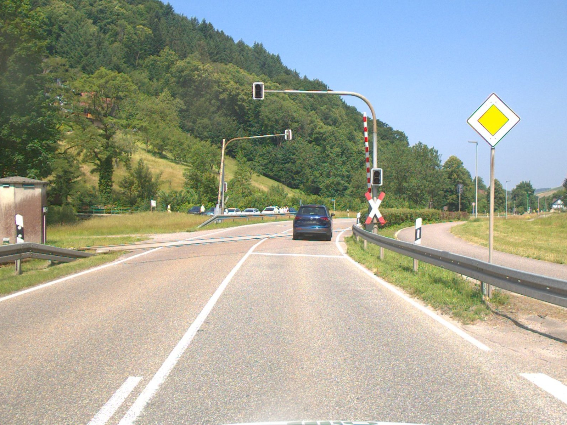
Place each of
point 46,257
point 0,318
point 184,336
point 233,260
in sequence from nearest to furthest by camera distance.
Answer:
point 184,336 → point 0,318 → point 46,257 → point 233,260

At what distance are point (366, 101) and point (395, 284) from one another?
1206 centimetres

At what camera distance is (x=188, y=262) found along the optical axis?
1553 centimetres

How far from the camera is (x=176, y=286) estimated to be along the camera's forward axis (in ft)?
35.6

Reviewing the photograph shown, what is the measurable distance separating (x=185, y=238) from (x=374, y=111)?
10214 millimetres

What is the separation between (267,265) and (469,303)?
759 cm

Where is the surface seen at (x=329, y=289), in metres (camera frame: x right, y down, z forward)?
(0.88, 1.42, 11.02)

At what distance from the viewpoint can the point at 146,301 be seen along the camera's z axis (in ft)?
30.0

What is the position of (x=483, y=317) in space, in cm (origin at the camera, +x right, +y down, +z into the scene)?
(280, 140, 792)

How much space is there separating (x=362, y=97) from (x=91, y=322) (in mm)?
16910

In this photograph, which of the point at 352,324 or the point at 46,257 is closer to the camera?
the point at 352,324

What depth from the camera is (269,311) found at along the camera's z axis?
28.0ft

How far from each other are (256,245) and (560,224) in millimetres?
14755

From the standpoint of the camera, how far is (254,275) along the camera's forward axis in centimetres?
1312

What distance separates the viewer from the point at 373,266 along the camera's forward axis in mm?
14992

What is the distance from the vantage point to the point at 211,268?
46.2ft

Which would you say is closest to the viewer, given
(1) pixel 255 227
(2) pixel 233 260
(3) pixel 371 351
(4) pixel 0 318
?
(3) pixel 371 351

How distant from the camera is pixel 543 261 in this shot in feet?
48.2

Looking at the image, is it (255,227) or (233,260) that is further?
(255,227)

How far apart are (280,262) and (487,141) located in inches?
332

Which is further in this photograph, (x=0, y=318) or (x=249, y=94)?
(x=249, y=94)

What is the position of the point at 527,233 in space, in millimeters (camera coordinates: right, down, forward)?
(9848, 823, 22820)

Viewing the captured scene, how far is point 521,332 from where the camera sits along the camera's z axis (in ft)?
23.8
